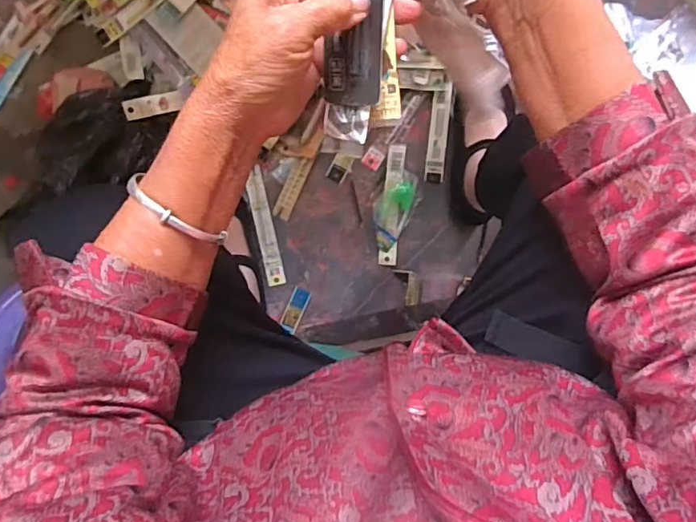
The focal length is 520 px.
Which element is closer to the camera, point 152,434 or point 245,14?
point 245,14

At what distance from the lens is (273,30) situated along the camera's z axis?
0.815 feet

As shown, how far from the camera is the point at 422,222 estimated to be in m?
0.78

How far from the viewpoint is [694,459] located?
0.707 feet

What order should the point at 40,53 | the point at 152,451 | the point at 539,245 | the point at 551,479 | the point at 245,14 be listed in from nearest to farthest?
the point at 551,479
the point at 245,14
the point at 152,451
the point at 539,245
the point at 40,53

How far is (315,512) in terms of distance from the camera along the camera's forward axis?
213 mm

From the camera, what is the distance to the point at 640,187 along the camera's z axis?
10.82 inches

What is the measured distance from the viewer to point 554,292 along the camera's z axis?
0.38 meters

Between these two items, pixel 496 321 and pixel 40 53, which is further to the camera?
pixel 40 53

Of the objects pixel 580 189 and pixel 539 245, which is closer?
pixel 580 189

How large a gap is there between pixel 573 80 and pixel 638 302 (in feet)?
0.41

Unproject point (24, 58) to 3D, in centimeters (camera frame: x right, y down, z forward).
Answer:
(-43.7, -27.5, 69.8)

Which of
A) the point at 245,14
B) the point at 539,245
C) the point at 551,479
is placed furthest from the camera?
the point at 539,245

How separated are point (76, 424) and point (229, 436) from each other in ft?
0.26

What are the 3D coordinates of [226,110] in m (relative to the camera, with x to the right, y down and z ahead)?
(-0.063, -0.079, 0.270)

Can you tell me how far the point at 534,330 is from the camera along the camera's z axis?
39.5 cm

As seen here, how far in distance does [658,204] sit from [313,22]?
0.657ft

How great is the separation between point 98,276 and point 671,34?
0.84 metres

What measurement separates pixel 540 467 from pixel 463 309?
0.24 metres

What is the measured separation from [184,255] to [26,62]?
1.955 ft

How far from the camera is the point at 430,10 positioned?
31.5 cm

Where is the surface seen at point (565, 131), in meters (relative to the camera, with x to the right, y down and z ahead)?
(0.120, -0.072, 0.287)

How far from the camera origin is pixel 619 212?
0.938ft
